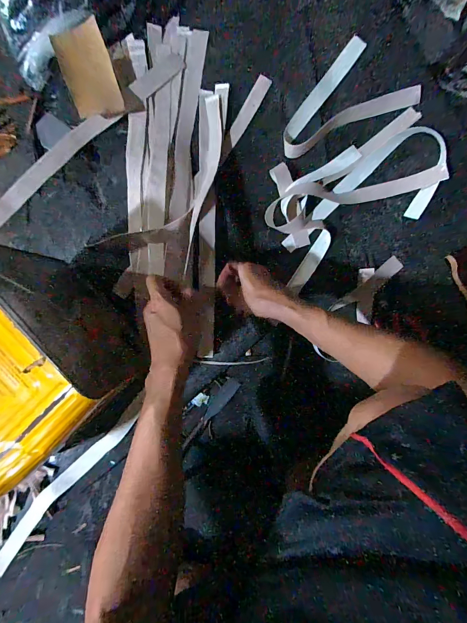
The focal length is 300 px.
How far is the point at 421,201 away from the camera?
1.700 feet

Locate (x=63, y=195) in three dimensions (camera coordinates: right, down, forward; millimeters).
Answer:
(-302, -206, 529)

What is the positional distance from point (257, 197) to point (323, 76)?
0.788 ft

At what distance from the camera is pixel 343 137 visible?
0.53 meters

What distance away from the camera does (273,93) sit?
532mm

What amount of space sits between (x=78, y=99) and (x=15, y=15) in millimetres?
167

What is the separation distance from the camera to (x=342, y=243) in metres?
0.54

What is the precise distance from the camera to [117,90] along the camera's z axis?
0.52 m

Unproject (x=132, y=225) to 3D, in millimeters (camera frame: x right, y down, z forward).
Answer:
(-170, -145, 503)

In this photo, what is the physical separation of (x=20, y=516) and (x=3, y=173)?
629 millimetres

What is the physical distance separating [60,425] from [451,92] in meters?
0.78

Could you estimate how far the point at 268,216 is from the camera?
53.8 centimetres

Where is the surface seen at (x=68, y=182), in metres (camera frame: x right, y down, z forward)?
(-0.295, -0.229, 0.532)

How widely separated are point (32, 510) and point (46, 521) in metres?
0.03

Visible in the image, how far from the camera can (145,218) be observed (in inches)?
19.60

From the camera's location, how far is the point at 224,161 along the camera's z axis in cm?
51.7

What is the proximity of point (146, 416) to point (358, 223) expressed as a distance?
1.567ft

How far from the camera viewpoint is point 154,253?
50.4 centimetres

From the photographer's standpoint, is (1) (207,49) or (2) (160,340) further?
(1) (207,49)

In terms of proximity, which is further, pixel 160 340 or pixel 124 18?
pixel 124 18
